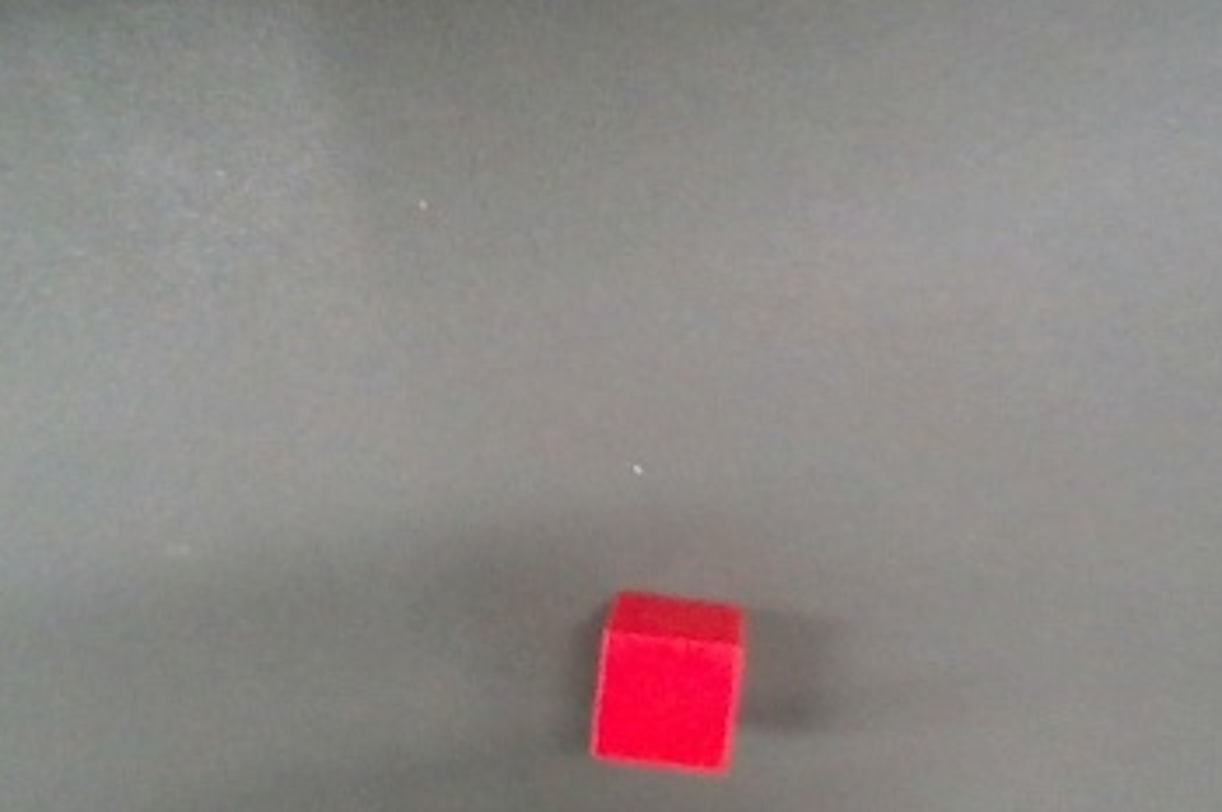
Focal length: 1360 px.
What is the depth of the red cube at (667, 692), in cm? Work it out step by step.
Physical size: about 4.6 cm
Endpoints: (658, 769), (679, 599)
Size in the image = sqrt((679 - 658)^2 + (769 - 599)^2) = 171 px
Distance from the camera = focal length * physical size / size in the image = 1360 * 4.6 / 171 = 36.6 cm
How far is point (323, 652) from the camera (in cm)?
37.3
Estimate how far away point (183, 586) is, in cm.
36.8
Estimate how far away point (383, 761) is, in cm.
38.2
